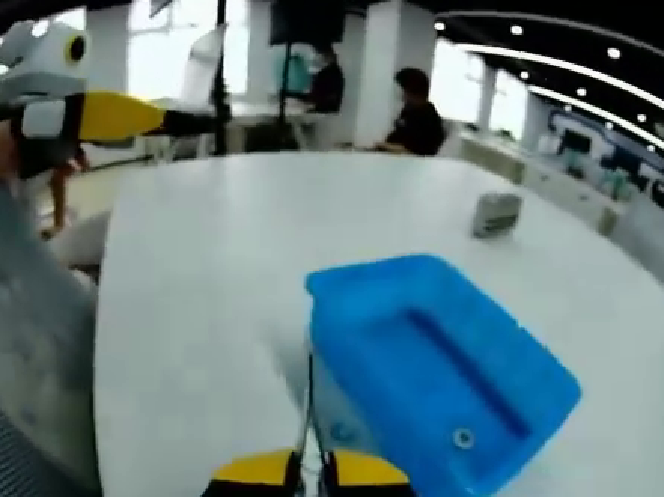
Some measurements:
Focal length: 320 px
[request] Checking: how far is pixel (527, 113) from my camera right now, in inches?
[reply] 199.5 inches
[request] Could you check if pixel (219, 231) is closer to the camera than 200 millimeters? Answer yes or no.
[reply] no
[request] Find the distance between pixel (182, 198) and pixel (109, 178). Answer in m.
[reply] 3.472 meters
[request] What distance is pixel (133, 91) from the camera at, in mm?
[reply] 2991 millimeters
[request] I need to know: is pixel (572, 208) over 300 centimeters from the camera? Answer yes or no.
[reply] no
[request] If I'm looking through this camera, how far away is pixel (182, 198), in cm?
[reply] 46.8 centimeters
